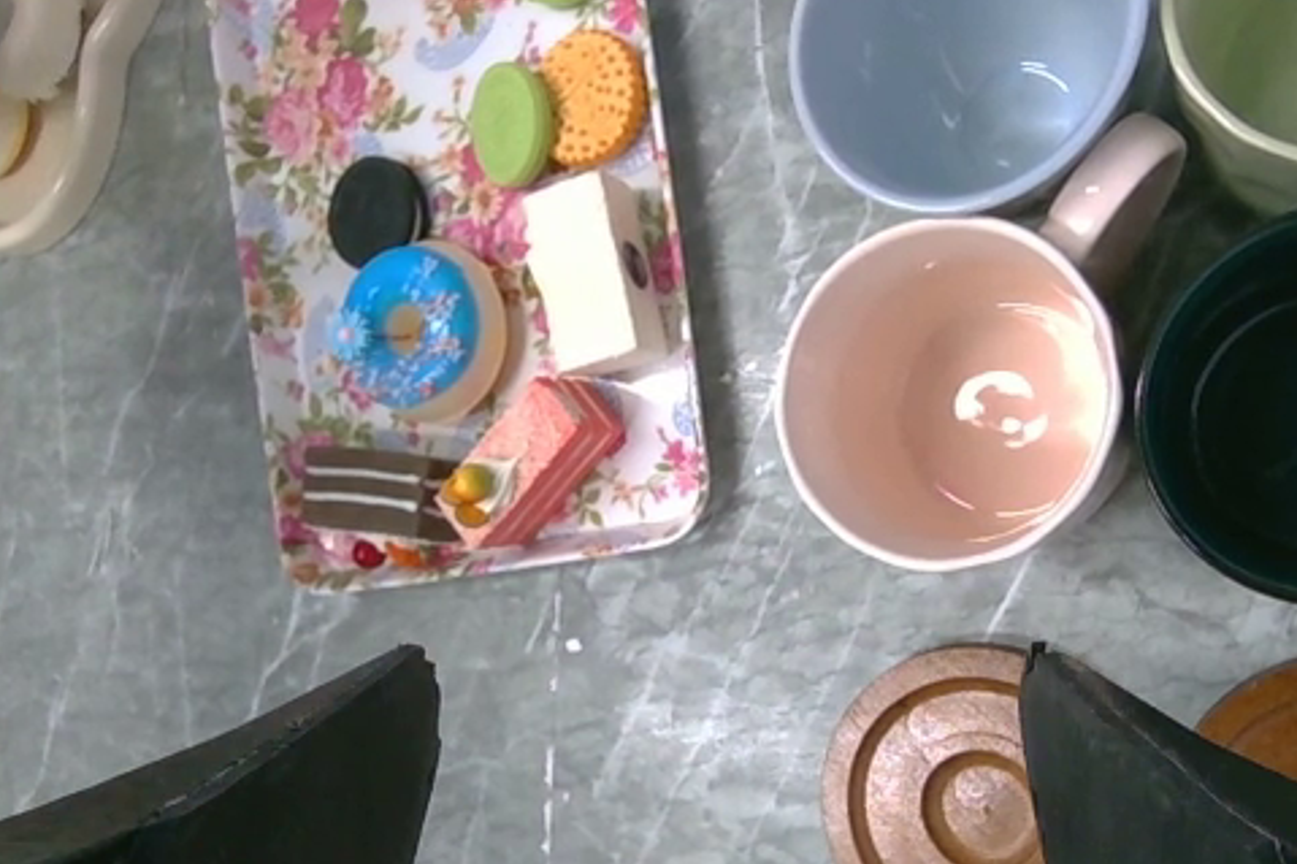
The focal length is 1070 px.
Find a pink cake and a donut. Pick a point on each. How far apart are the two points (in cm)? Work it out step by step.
Pink cake: at (548, 442), depth ≈ 37.5 cm
Donut: at (423, 329), depth ≈ 39.6 cm
Difference across the image ≈ 6.8 cm
Depth difference = 39.6 - 37.5 = 2.1 cm
Straight-line distance = sqrt(difference across the image^2 + depth difference^2) = sqrt(6.8^2 + 2.1^2) = 7.1 cm
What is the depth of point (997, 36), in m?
0.299
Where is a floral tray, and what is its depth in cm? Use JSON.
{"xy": [345, 63], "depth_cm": 44.7}
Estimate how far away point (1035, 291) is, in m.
0.314
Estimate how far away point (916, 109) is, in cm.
29.1
